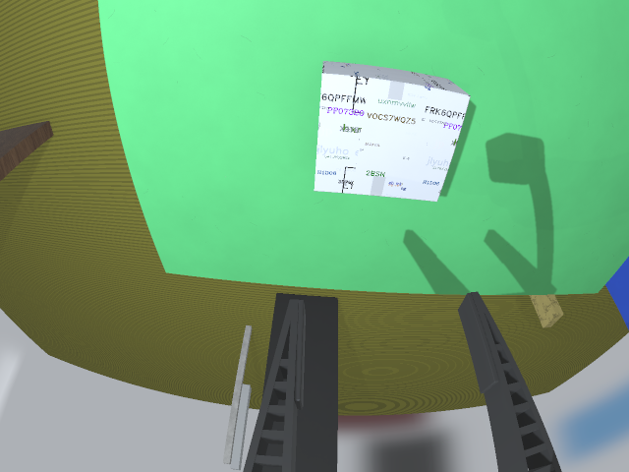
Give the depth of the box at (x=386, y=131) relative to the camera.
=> 18.9 cm
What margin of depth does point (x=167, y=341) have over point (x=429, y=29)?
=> 221.7 cm
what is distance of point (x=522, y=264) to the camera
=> 33.9 cm
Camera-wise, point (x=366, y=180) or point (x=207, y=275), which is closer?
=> Point (x=366, y=180)
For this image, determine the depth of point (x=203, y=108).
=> 22.6 cm
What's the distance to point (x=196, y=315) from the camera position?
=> 201.7 cm
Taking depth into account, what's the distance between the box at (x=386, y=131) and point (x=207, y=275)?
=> 28.8 cm
